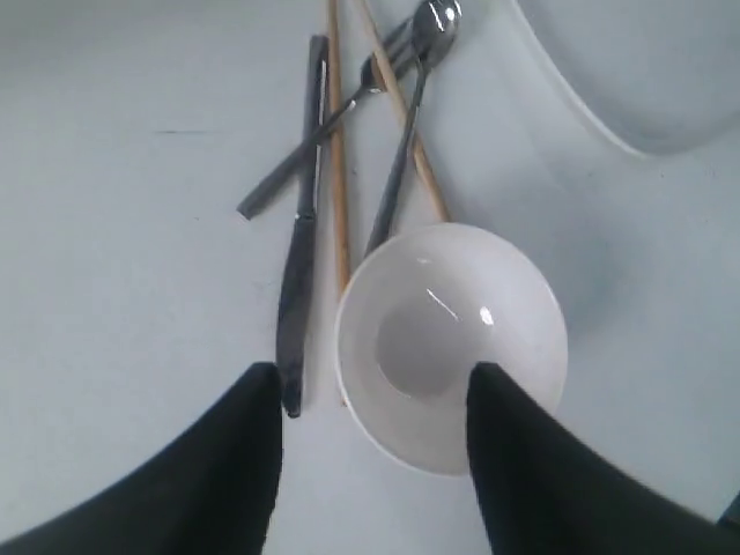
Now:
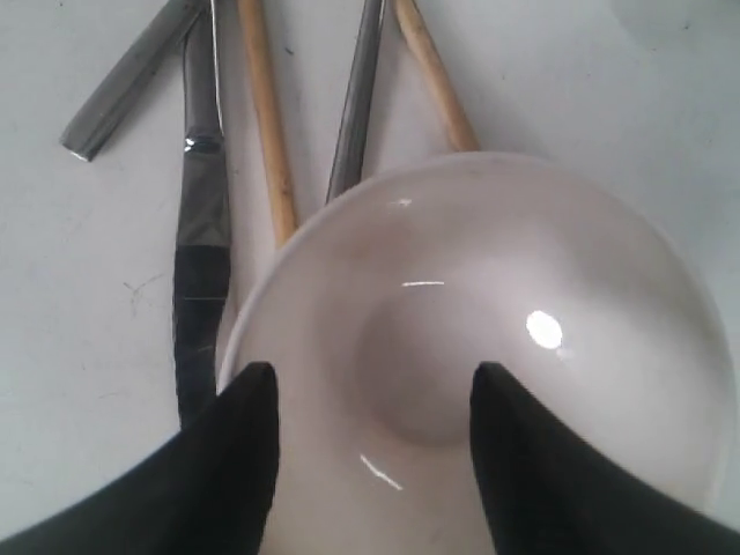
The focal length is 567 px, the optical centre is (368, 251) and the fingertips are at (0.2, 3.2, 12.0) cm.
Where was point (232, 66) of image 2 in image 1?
[324, 178]
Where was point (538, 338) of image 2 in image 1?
[485, 319]
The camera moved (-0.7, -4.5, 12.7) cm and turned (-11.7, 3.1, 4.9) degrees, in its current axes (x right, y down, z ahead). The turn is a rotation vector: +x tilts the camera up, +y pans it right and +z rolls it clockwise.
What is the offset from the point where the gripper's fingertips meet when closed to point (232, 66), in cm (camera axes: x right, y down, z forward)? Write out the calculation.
Same point in image 1: (324, 178)
Lens distortion: small
With the camera's turn undone = (324, 178) rotated by (11.7, -3.1, -4.9) degrees = (278, 60)
Parallax in x = 278 - 232 = 46 px
Pixels from centre = 278 - 368 = -90 px
Depth = (focal length · move right - pixels from centre · move ahead) / parallax = (567 · (-0.7) - (-90) · 12.7) / 46 = (-396.9 - (-1143)) / 46 = 746.1 / 46 = 16.2 cm
Right of the camera = (x - centre x) · depth / focal length = (232 - 368) · 16.2 / 567 = -3.9 cm
Down from the camera = (y - centre y) · depth / focal length = (66 - 251) · 16.2 / 567 = -5.3 cm
Offset = (right, down, depth) - fingertips = (-3.9, -5.3, 16.2) - (0.2, 3.2, 12.0) = (-4.1, -8.5, 4.2) cm
Between the fingers? no
